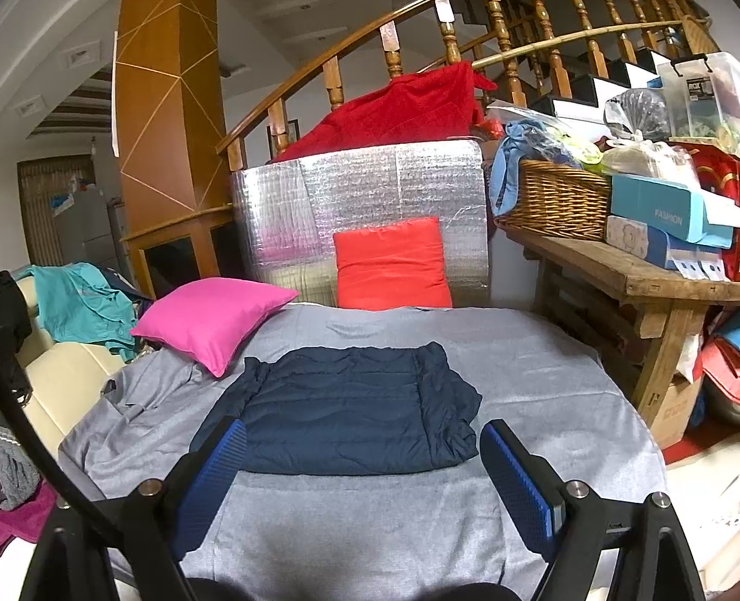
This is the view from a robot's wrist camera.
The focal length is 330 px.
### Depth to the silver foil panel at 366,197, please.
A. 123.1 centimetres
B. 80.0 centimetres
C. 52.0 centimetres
A

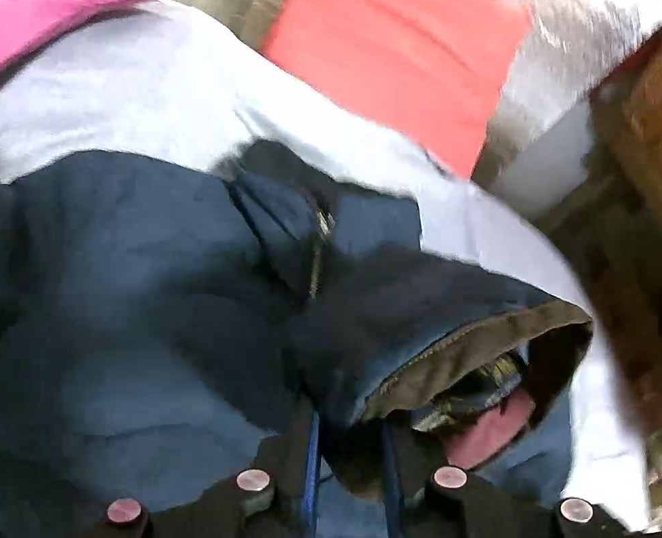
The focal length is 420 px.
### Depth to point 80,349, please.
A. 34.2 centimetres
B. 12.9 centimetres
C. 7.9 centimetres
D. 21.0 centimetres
D

